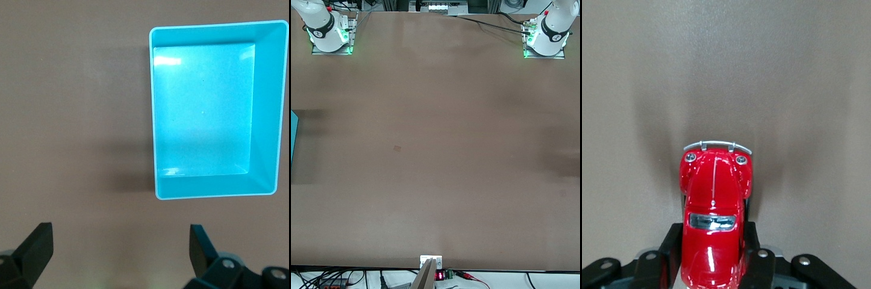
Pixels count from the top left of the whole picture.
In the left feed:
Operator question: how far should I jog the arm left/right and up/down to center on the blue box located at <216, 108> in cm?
right by 18.9 cm; up by 10.1 cm
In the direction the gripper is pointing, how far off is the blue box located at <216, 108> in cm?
37.2 cm
